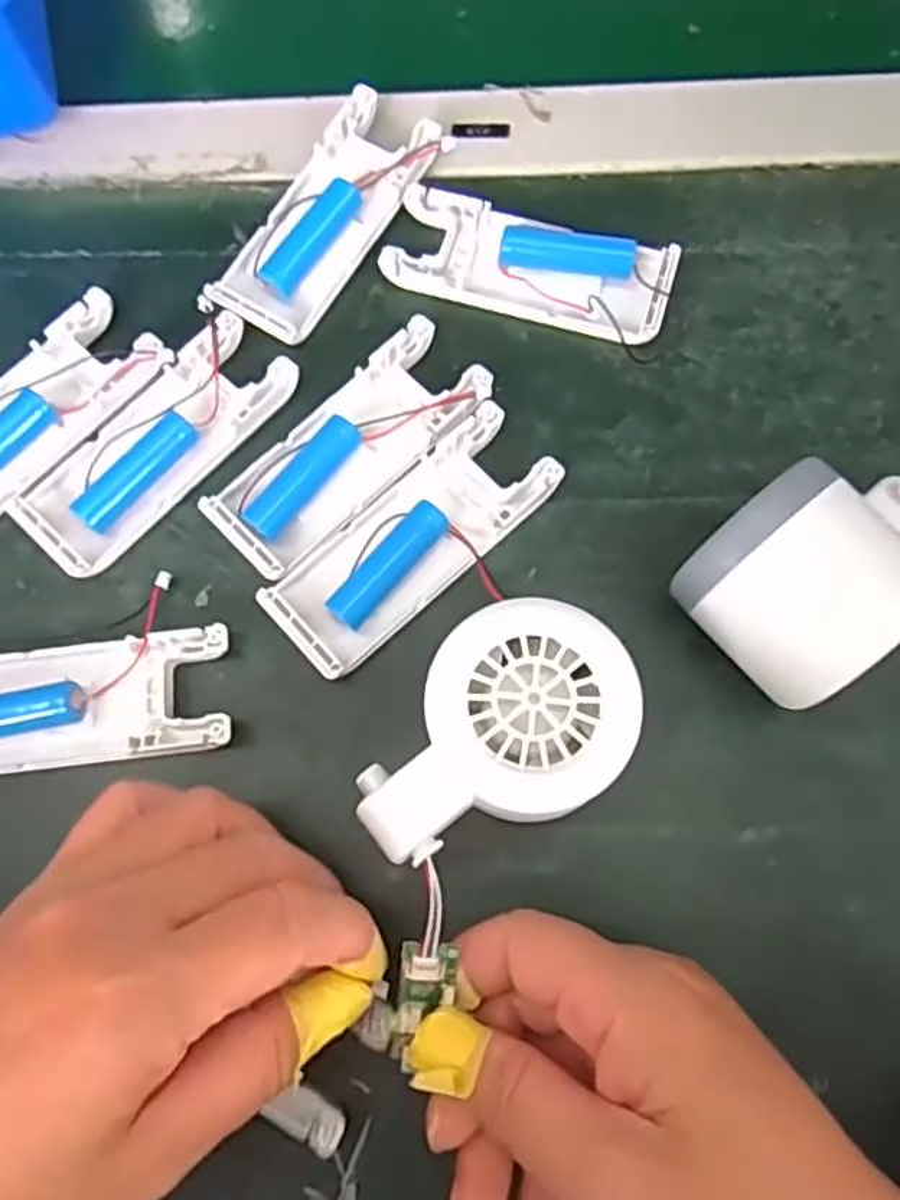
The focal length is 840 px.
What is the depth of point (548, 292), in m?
0.309
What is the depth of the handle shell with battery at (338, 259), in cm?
31.9
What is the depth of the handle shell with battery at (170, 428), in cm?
29.6
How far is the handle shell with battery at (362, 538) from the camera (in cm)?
28.5
